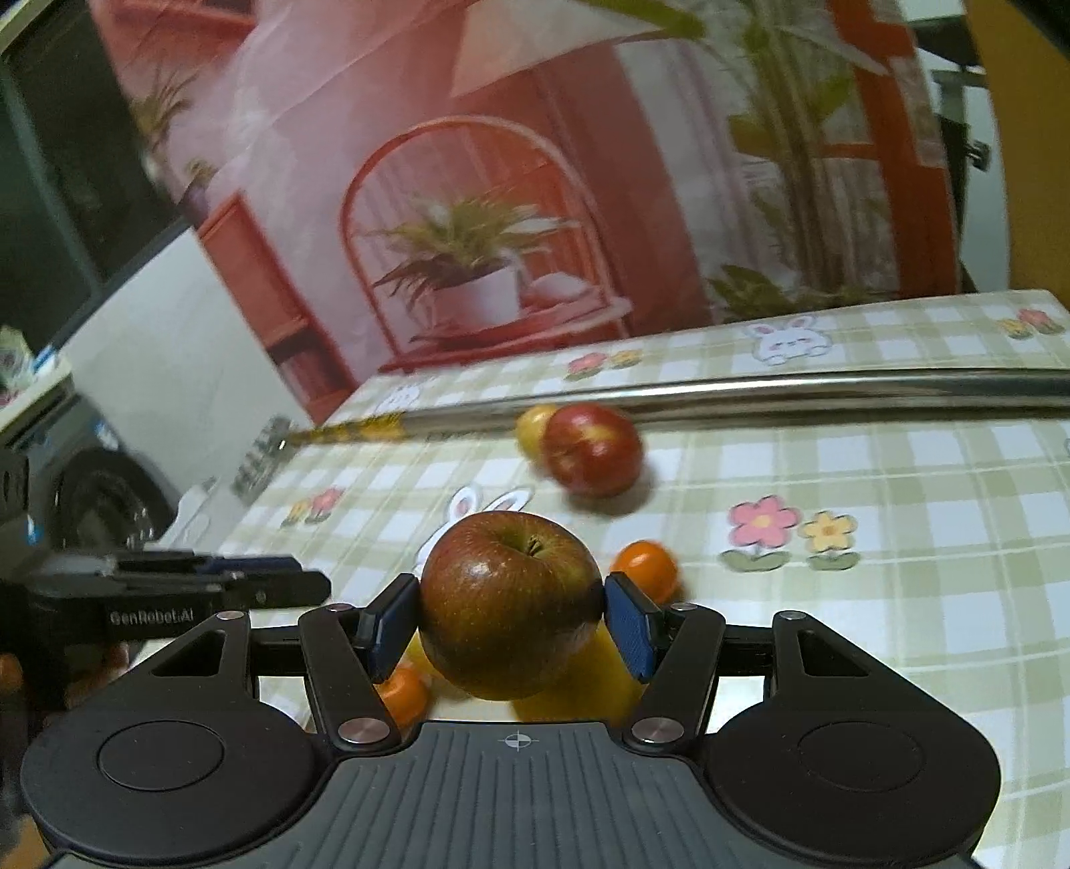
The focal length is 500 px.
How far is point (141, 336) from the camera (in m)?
1.220
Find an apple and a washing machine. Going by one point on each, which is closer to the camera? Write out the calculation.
Apple: pixel (510, 589), depth ≈ 11.8 cm
Washing machine: pixel (94, 496), depth ≈ 118.4 cm
Depths: 11.8 < 118.4
Closer: apple
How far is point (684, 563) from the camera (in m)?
0.275
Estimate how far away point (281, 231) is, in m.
0.777
